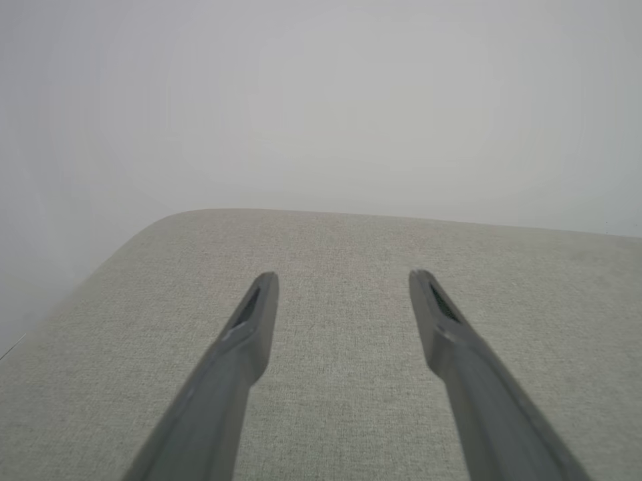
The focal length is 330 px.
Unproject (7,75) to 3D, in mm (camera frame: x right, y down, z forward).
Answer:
(-538, -284, 566)

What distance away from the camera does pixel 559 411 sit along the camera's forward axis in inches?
8.37

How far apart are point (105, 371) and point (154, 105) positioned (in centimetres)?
47.6

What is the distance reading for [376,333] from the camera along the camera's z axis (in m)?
0.275

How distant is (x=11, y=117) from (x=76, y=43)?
0.207 metres

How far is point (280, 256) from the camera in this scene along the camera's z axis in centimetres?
38.6

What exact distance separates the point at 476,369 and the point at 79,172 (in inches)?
30.86

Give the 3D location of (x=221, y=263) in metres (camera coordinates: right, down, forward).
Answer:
(-0.112, 0.026, 0.381)

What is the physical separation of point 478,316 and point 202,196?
21.59 inches

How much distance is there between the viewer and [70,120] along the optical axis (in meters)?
0.601

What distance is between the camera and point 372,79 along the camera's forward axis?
0.527 metres

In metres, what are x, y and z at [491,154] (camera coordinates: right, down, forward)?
(0.312, -0.158, 0.581)

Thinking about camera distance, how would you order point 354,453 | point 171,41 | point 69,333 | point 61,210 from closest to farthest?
point 354,453
point 69,333
point 171,41
point 61,210

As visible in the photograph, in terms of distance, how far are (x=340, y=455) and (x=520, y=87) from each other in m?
0.596

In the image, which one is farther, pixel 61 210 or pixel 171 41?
pixel 61 210

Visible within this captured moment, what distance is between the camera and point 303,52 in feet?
1.678

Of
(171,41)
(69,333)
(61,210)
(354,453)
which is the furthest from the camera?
(61,210)

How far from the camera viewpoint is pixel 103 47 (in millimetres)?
532

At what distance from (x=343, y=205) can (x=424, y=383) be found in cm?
44.5

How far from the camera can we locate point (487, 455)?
58 mm

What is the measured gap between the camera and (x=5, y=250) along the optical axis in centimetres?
67.3

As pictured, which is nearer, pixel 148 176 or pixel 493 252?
pixel 493 252

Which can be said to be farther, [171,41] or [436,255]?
[171,41]
